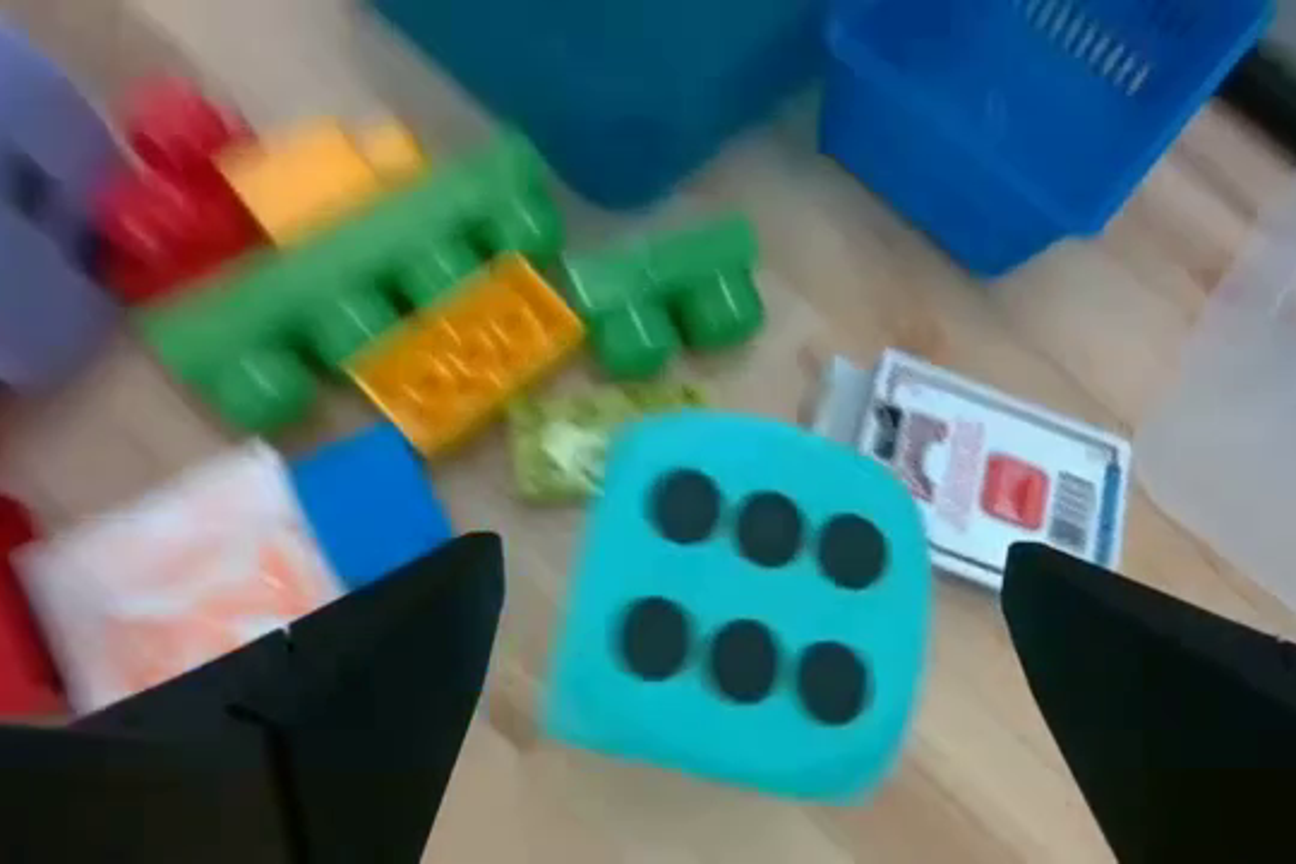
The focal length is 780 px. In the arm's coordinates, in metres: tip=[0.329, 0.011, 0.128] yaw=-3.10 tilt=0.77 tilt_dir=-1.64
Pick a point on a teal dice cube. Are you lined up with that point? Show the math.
Teal dice cube: at (742, 601)
Where the gripper would land if lowered vertically: (703, 636)
Error right in the picture ≈ 0.008 m
Error up in the picture ≈ 0.008 m
Picture right, in the arm's axes = (cos(yaw), sin(yaw)) = (cos(-3.10), sin(-3.10)) = (-0.999, -0.042)
Picture up, in the arm's axes = (-sin(yaw), cos(yaw)) = (0.042, -0.999)
Move = error right · picture right + error up · picture up = 0.008 · (-0.999, -0.042) + 0.008 · (0.042, -0.999) = (-0.008, -0.008) m
Target = tip + move = (0.329, 0.011) + (-0.008, -0.008) = (0.321, 0.003) m
Distance to move = √((-0.008)² + (-0.008)²) = 0.011 m
Lined up (within 0.02 m)? 0.011 < 0.02, so yes
